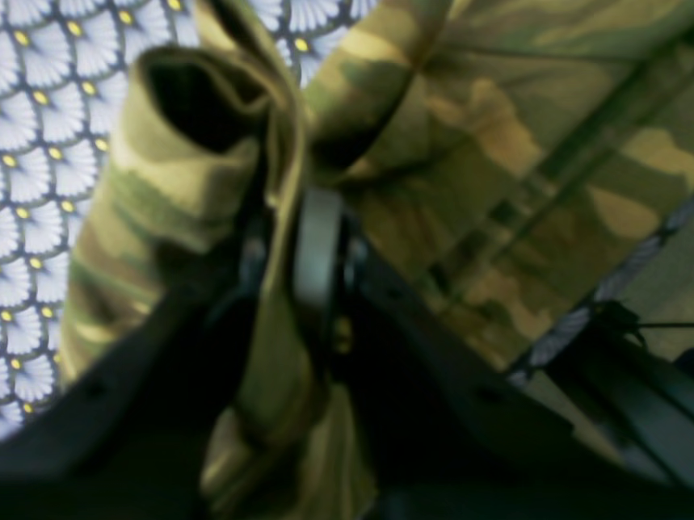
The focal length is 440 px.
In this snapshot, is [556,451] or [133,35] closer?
[556,451]

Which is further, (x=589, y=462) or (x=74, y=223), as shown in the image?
(x=74, y=223)

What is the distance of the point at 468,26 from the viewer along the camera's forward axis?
0.155 metres

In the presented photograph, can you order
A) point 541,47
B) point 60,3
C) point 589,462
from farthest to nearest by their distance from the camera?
1. point 60,3
2. point 541,47
3. point 589,462

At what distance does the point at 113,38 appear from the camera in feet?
0.621

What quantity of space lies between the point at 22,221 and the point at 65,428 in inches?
8.39

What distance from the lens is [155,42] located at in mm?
188

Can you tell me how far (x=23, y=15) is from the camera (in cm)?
19.0

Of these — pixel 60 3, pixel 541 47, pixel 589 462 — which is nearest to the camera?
pixel 589 462

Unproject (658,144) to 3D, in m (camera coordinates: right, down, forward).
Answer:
(0.116, -0.044, 0.179)

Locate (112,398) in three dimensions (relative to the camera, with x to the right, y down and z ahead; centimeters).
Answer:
(-3.3, 2.0, 5.8)

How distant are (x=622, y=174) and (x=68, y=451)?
20.0cm

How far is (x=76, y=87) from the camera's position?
19.5 cm

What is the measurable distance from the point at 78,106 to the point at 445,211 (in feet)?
0.583

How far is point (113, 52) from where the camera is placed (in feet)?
0.625

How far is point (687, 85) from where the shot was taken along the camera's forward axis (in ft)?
0.573

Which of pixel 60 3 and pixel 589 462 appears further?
pixel 60 3

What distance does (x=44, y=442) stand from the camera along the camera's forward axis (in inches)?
2.00

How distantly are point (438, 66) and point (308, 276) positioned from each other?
4.00 inches

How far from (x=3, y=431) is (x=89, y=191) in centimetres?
16.1

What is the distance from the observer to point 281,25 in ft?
0.612

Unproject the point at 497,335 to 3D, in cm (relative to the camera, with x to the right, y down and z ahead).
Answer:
(6.3, 3.2, 19.6)
